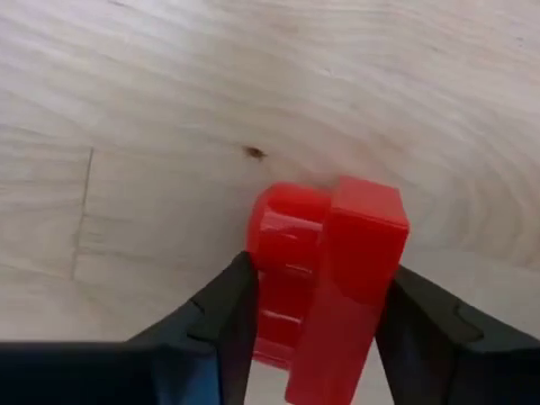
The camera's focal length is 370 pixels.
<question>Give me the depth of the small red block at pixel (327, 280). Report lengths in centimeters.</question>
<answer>9.0</answer>
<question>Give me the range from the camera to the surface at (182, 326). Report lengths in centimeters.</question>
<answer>6.3</answer>
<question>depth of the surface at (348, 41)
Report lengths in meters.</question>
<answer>0.103</answer>
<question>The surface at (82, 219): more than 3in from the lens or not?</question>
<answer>Yes</answer>
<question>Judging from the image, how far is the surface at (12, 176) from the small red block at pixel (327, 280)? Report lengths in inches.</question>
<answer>3.9</answer>
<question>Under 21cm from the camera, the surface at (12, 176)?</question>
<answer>Yes</answer>
